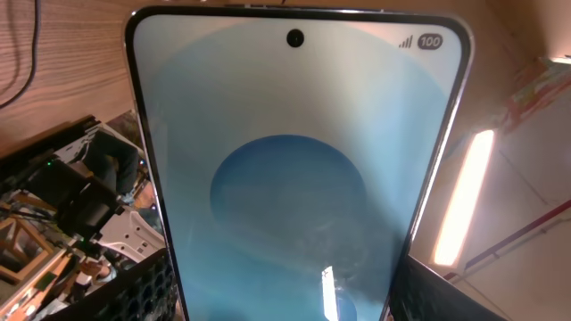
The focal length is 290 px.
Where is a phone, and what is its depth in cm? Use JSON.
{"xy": [296, 98], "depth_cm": 6.6}
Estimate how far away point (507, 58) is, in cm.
74.2
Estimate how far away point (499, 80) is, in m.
0.767
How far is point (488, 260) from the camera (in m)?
2.514
